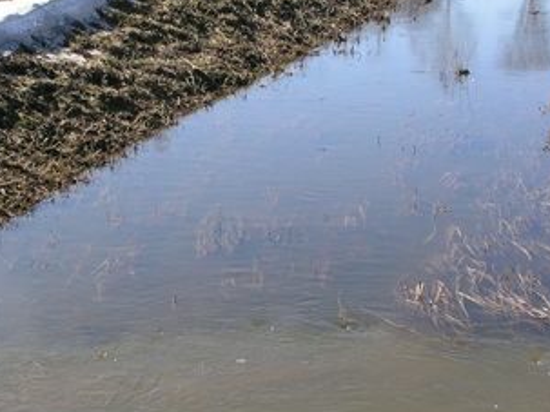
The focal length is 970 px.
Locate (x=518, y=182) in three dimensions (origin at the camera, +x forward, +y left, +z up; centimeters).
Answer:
(1046, -259, 26)

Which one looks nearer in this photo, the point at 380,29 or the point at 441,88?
the point at 441,88

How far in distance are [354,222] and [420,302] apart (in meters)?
1.77

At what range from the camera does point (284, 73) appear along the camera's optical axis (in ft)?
50.5

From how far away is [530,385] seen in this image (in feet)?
21.6

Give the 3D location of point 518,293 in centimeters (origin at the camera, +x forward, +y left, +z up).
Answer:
(785, -193, -69)

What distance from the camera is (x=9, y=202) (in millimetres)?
9572

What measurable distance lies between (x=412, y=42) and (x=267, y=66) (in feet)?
12.0

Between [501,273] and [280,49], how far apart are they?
357 inches

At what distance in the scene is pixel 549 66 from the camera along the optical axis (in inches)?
630

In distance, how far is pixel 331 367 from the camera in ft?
22.2

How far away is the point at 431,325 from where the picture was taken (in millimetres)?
7353

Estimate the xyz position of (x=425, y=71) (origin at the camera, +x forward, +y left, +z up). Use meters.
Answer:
(15.66, -2.43, 2.17)

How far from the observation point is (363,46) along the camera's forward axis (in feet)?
57.7

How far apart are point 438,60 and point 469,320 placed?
963 centimetres

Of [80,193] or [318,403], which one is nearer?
[318,403]

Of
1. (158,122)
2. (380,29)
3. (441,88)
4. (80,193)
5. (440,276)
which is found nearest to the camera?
(440,276)

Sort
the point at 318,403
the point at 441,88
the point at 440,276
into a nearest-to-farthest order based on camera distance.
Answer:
the point at 318,403 → the point at 440,276 → the point at 441,88

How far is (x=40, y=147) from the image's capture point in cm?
1084

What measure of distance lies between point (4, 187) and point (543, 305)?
537cm

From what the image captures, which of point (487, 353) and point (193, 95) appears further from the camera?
point (193, 95)

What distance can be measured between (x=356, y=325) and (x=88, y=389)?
2071mm

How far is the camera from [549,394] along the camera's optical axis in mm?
6465
